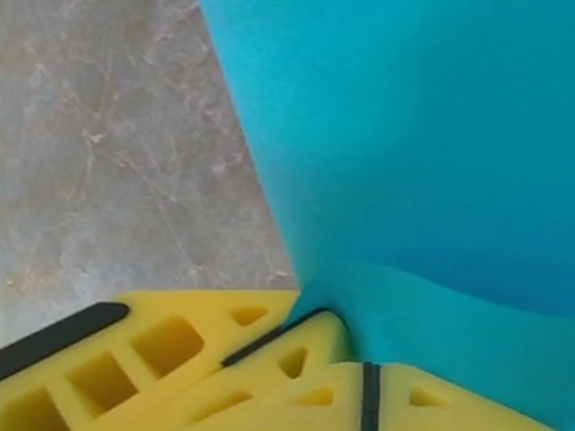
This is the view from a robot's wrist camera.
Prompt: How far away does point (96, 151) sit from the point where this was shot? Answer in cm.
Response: 19.4

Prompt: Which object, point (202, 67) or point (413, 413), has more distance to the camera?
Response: point (202, 67)

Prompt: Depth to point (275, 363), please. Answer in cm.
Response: 11.2

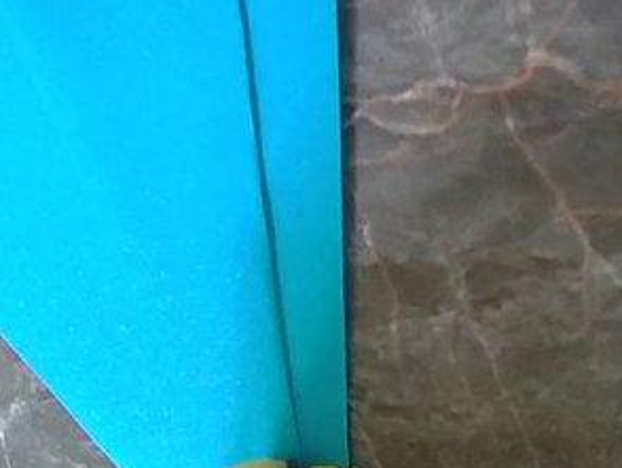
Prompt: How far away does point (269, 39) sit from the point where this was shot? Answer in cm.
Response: 7.5

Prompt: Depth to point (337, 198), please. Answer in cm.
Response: 7.8

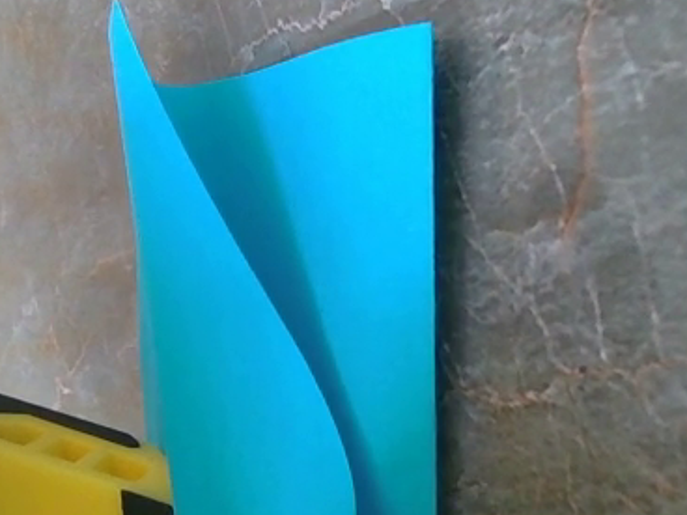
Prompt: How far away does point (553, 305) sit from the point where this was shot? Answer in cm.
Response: 7.4

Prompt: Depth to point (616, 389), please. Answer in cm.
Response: 6.9

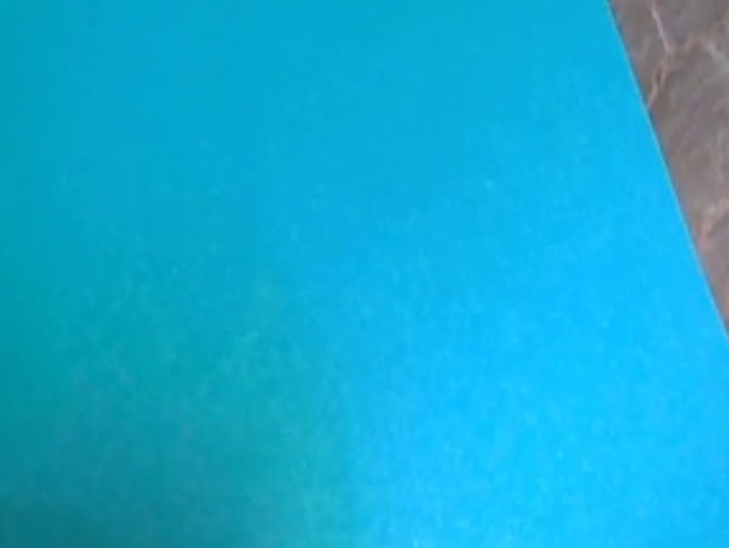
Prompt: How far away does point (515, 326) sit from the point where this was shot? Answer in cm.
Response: 10.5

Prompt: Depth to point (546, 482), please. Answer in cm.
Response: 11.0

